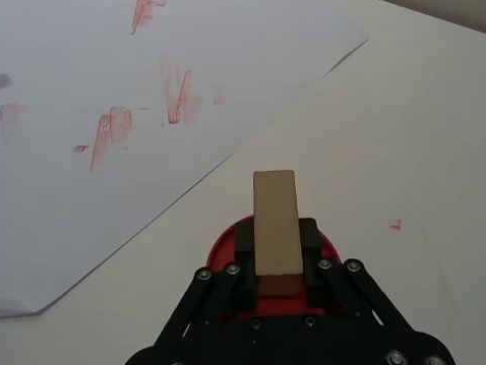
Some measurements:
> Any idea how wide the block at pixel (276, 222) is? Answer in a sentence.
I'd estimate 17 mm.
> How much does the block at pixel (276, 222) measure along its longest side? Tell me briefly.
Around 49 mm, longest side.
